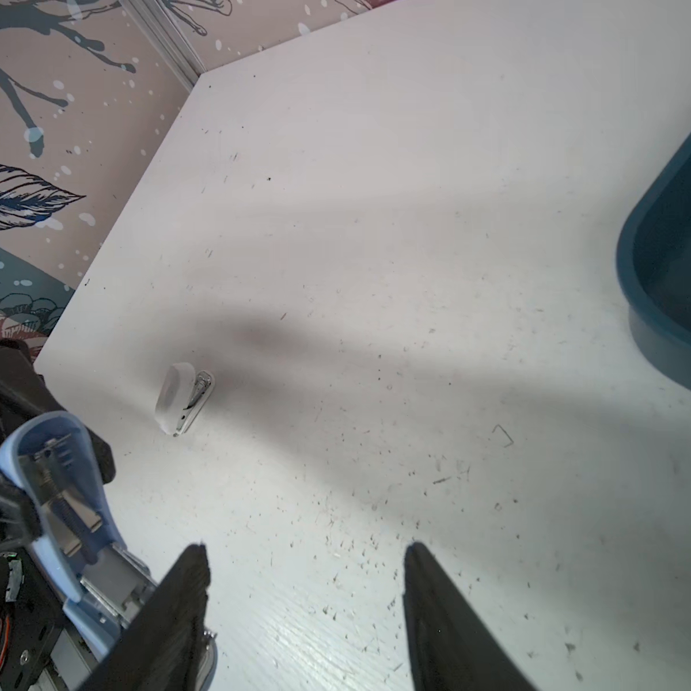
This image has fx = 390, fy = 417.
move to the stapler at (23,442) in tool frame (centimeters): 9 left, then 0 up, then 4 forward
